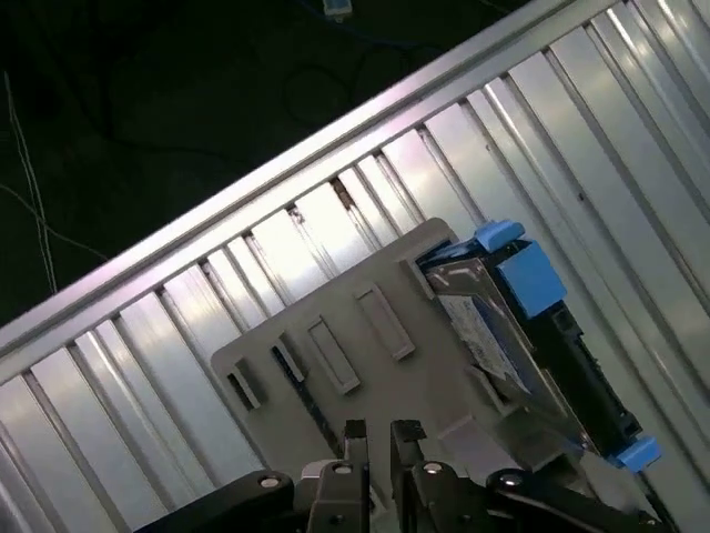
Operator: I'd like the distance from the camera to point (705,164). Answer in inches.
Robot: Around 13.7 inches
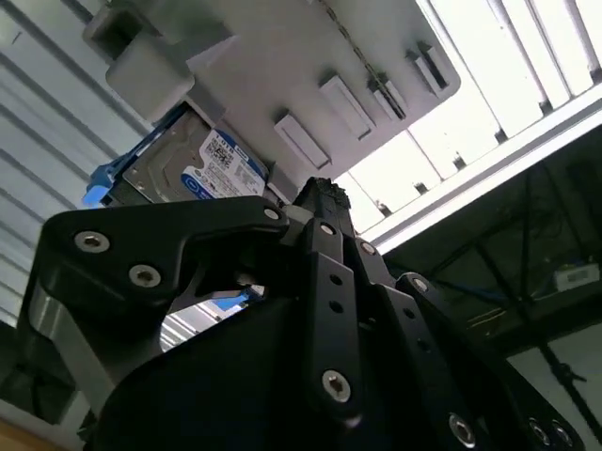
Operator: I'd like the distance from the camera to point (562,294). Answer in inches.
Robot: Around 58.5 inches
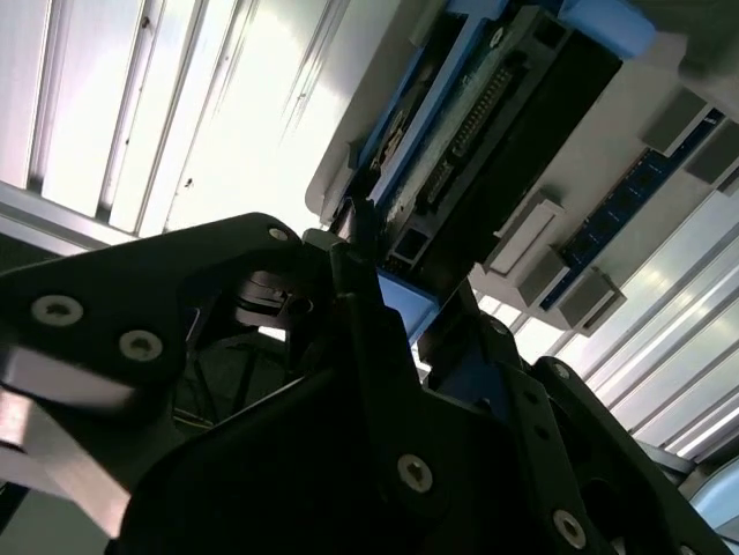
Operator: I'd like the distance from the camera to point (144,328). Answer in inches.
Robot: Around 2.7 inches
